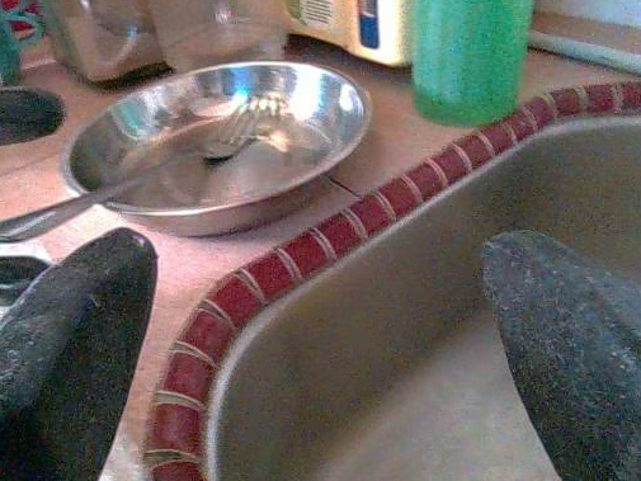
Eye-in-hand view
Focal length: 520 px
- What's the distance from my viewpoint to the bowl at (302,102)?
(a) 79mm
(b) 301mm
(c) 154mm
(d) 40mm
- b
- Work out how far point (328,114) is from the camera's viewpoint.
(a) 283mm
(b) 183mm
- a
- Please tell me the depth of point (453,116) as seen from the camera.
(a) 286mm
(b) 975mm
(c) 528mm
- a
